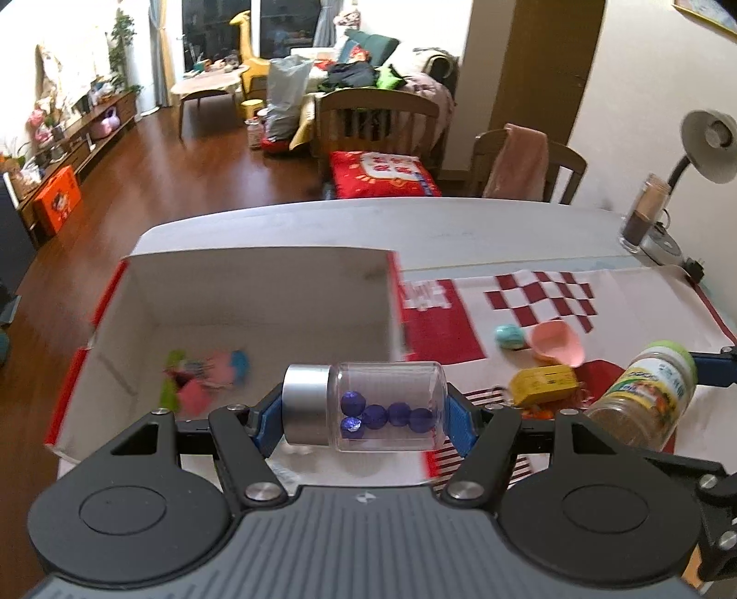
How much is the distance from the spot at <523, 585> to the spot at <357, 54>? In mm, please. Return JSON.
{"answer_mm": 3295}

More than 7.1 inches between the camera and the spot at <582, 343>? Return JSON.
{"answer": true}

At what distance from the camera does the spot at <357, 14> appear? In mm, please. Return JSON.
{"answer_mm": 3199}

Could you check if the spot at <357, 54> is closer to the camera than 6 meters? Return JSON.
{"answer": true}

